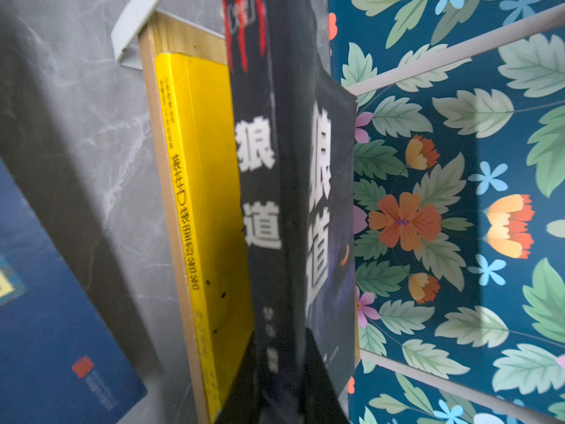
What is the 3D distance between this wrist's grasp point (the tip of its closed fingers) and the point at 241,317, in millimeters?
38

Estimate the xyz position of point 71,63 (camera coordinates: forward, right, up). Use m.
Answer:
(0.107, -0.098, 0.065)

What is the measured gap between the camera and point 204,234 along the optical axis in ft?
0.361

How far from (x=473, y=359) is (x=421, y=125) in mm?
268

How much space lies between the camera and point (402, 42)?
281 mm

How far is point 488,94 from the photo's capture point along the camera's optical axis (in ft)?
0.805

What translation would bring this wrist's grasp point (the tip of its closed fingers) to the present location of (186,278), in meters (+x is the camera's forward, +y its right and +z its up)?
(0.019, -0.044, 0.017)

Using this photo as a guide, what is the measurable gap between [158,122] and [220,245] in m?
0.060

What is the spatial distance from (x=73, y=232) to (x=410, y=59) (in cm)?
35.0

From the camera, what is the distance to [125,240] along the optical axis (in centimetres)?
12.8

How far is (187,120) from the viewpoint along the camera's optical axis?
0.334ft

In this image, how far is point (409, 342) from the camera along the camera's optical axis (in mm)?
331

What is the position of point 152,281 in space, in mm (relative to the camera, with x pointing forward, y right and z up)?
(140, -76, -38)

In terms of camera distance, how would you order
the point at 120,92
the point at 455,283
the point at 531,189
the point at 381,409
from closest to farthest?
the point at 120,92, the point at 531,189, the point at 455,283, the point at 381,409

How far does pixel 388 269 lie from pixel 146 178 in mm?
311

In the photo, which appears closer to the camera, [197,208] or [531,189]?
[197,208]

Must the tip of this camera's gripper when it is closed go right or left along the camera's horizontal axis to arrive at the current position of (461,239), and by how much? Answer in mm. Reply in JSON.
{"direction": "right", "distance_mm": 208}

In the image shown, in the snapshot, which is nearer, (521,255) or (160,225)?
(160,225)

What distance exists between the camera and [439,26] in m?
0.259

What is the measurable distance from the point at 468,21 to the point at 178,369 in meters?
0.394

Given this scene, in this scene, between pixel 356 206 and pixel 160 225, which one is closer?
pixel 160 225

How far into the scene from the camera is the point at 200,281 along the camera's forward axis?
4.34 inches

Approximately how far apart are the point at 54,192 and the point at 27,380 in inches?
2.69

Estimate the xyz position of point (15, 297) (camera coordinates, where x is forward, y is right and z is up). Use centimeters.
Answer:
(8.1, -9.1, -2.7)

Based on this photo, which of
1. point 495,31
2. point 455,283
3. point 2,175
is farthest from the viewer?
point 455,283

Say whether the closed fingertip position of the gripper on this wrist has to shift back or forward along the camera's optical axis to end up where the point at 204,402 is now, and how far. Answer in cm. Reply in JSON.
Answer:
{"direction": "forward", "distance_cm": 2.9}

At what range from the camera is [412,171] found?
0.296 m
